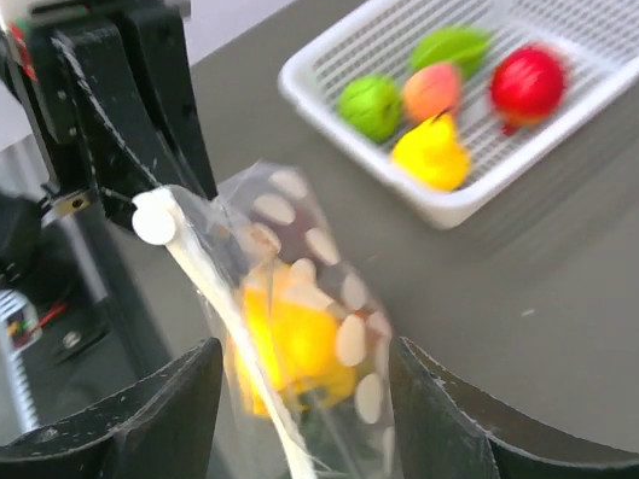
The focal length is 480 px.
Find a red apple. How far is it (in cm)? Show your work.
Location: (529, 80)
Opposite edges: (515, 51), (542, 121)
Apparent span = sqrt((542 - 515)^2 + (121 - 51)^2) = 75 px
True span: about 7.4 cm
Distance from the camera = focal length * true span / apparent span = 480 * 7.4 / 75 = 47.4 cm
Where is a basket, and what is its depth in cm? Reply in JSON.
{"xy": [610, 31], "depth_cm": 50.4}
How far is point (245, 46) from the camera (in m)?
0.70
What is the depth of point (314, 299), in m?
0.28
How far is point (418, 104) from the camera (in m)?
0.50
